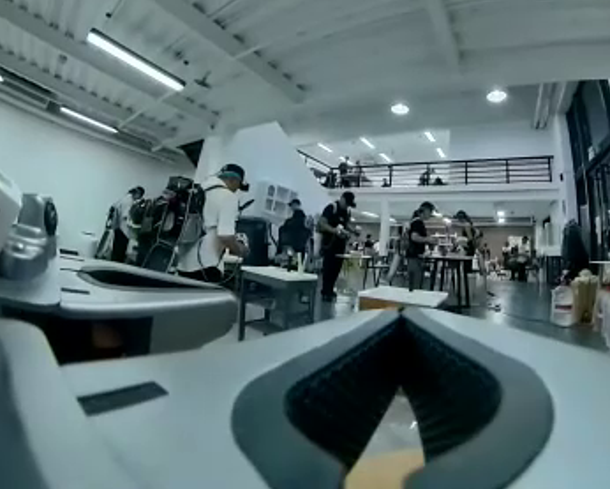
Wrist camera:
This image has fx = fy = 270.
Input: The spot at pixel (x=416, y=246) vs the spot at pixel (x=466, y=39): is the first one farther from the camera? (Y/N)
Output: Y
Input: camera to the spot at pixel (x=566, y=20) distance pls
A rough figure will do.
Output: about 0.8 metres
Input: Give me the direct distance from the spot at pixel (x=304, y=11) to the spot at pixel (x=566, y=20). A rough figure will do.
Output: about 2.1 metres
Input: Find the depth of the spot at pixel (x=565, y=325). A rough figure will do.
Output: about 2.0 metres
